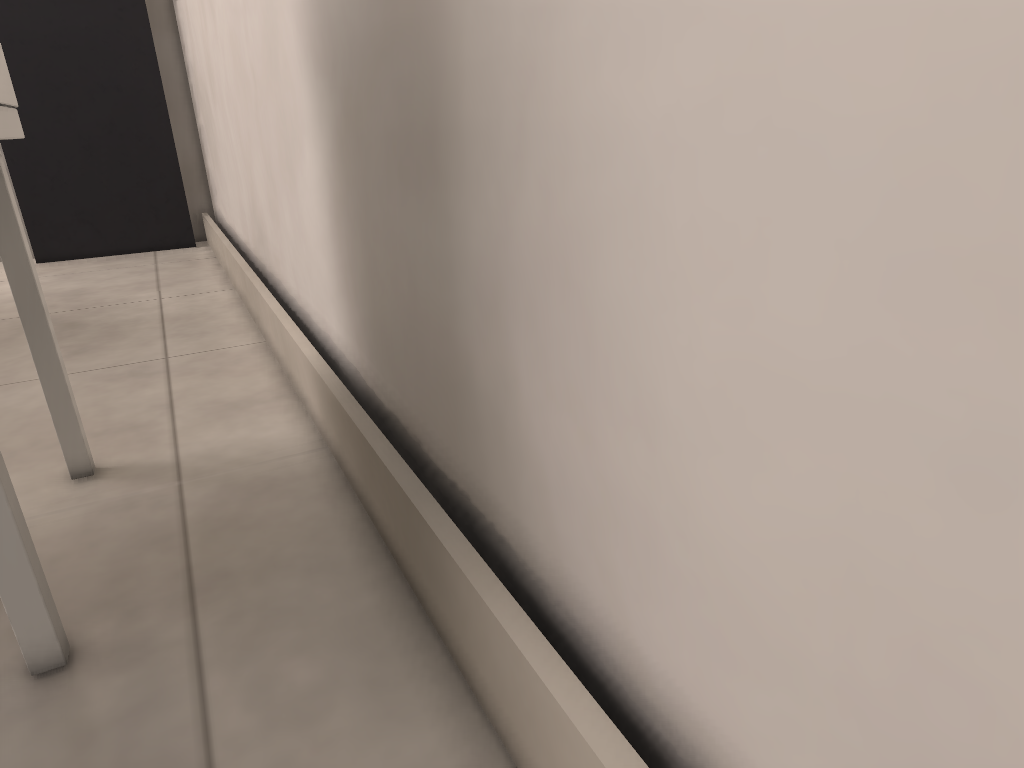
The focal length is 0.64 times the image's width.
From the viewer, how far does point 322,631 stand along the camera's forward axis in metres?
0.629

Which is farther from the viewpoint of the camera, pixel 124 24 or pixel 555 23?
pixel 124 24

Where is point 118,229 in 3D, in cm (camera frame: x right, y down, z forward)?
(-151.7, -59.6, 257.8)

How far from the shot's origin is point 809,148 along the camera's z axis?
22.9 cm

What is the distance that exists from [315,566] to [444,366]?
285 mm

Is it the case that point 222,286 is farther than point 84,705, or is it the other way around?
point 222,286

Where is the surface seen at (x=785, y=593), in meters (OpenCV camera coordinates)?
(0.115, 0.088, 0.281)

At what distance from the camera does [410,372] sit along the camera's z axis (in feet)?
2.324

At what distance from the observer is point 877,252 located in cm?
21.4

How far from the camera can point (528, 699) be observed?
1.444 ft

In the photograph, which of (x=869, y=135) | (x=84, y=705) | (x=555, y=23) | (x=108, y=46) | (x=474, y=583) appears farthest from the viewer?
(x=108, y=46)

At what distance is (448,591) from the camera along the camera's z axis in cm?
56.1

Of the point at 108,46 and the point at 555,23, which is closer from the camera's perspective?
the point at 555,23

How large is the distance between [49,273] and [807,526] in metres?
2.704

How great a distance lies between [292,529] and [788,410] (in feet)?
2.180

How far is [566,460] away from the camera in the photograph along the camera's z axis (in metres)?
0.433

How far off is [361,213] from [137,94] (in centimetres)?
227.9

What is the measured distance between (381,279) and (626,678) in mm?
487

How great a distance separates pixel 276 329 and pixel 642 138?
3.581 ft

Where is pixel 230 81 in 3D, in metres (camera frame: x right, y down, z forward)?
(-0.644, -0.692, 1.529)

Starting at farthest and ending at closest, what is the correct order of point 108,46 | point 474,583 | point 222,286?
point 108,46 > point 222,286 > point 474,583

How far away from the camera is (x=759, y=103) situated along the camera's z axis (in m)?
0.243

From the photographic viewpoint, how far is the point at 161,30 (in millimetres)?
2559
